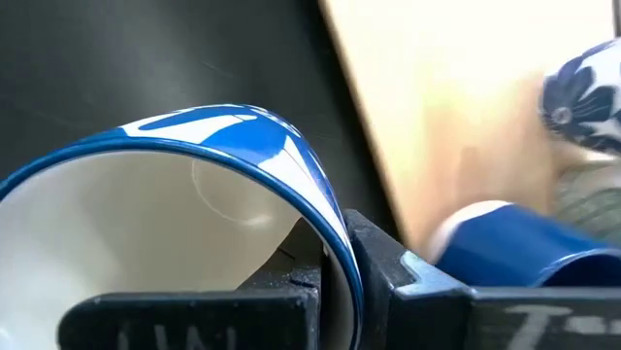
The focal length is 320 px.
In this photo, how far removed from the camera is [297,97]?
0.249 metres

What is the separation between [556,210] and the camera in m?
0.255

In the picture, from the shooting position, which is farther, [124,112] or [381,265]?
[124,112]

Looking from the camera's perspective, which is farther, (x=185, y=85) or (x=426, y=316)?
(x=185, y=85)

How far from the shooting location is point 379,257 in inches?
2.78

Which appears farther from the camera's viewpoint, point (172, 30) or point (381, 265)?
point (172, 30)

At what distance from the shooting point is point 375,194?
0.278 metres

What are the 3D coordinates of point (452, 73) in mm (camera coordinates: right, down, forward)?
(99, -71, 219)

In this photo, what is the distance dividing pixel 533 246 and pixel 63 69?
0.325 metres

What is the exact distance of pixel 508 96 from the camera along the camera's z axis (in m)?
0.230

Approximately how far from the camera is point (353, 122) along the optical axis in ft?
0.856

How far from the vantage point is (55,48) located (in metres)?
0.214

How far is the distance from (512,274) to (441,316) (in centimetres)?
17.2

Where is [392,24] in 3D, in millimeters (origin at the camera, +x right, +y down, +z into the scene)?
(54, -98, 205)

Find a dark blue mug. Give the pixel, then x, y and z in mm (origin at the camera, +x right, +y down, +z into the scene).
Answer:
(513, 242), at (125, 41, 191)

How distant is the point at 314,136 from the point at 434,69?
100 millimetres

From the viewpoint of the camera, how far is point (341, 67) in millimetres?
249

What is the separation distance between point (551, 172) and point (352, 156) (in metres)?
0.160
